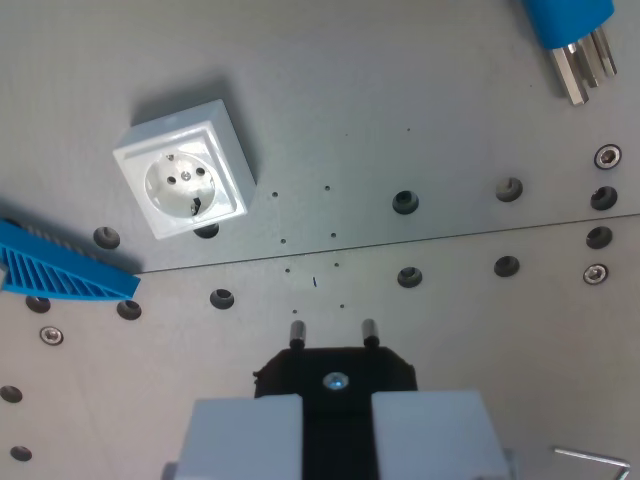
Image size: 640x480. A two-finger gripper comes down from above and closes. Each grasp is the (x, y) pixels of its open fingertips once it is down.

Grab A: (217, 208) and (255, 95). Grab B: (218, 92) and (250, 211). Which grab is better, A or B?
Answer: B

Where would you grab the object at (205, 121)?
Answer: [[175, 96], [209, 227]]

